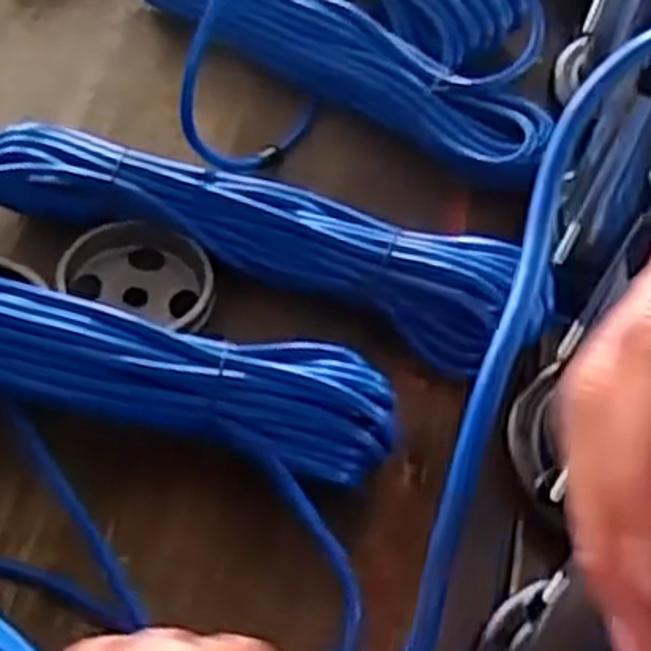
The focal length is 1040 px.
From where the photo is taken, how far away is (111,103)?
2.386ft

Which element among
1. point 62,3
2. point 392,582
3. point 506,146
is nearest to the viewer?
point 392,582

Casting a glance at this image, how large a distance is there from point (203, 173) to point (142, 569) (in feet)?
0.775

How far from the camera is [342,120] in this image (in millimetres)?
712

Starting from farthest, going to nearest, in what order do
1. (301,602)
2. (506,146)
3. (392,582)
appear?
(506,146) > (392,582) > (301,602)

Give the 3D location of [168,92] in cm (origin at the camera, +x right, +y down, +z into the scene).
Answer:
(-11.4, -16.9, 73.9)

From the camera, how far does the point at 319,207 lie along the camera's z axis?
619 millimetres

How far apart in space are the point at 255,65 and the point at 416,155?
0.134m

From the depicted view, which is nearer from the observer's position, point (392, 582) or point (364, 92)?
point (392, 582)

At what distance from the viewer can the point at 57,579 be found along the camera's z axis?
0.515m

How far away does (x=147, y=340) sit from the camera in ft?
1.738

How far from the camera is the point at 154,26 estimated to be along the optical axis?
765 millimetres

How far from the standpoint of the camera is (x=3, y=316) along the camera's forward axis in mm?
517

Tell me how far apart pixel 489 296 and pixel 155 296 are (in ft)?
0.635

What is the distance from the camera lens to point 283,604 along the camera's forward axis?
0.507 metres

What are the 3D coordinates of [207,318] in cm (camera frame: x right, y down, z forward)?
(-6.8, -0.4, 59.5)

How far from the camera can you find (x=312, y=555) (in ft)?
1.684

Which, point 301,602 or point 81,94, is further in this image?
point 81,94

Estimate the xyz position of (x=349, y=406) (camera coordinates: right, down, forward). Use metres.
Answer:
(0.012, 0.041, 0.528)

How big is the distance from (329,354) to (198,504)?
0.101 meters

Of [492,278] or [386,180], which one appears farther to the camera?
[386,180]

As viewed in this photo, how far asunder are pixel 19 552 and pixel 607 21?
0.502 meters

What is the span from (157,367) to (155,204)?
0.432ft
